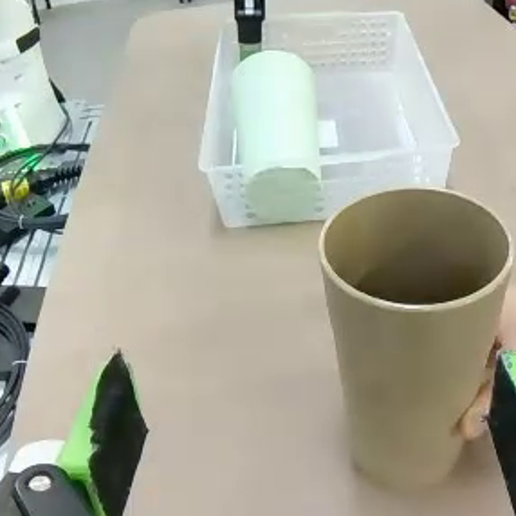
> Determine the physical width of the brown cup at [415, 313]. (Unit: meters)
0.074 meters.
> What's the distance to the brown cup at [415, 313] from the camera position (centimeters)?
25.0 centimeters.
